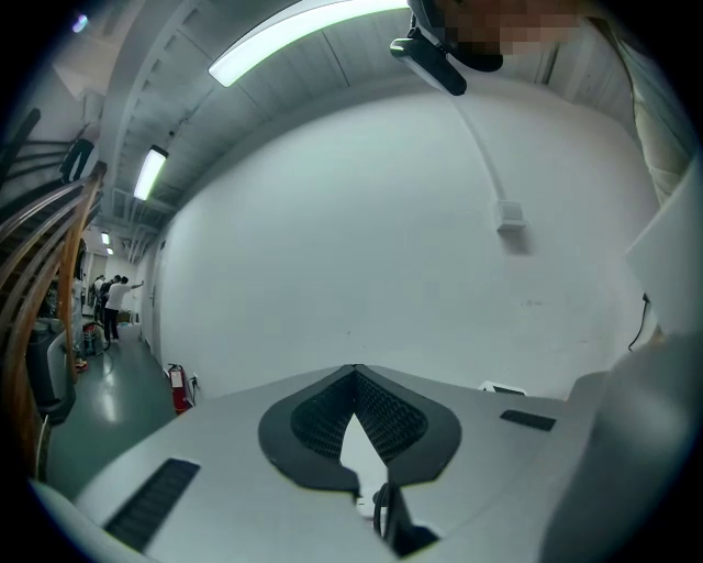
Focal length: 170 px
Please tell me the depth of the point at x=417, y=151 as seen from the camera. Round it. approx. 52cm
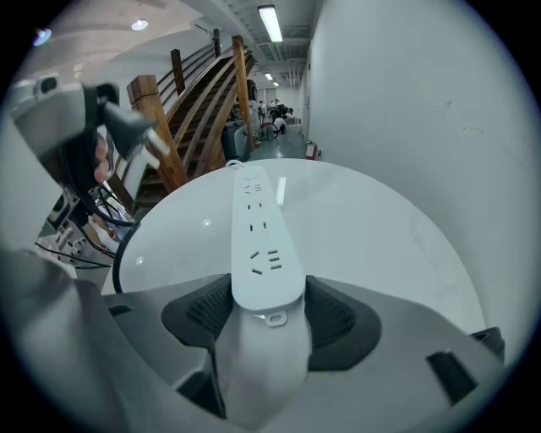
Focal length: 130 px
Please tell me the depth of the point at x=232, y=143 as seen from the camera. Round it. approx. 178cm
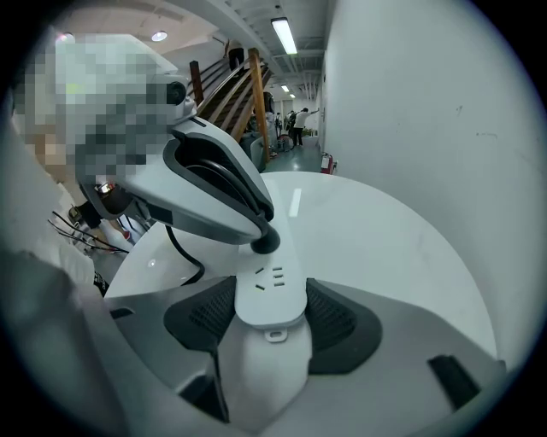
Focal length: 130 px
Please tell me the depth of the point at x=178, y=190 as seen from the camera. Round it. approx. 6cm
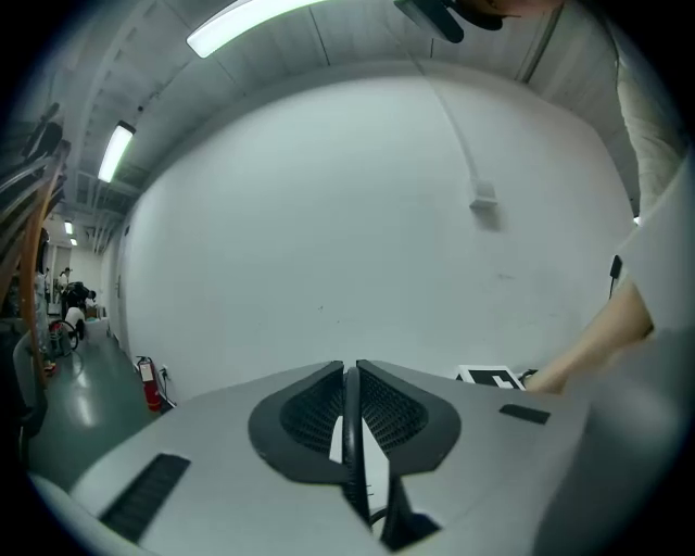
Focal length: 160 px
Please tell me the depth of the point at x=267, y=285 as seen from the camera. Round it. approx. 55cm
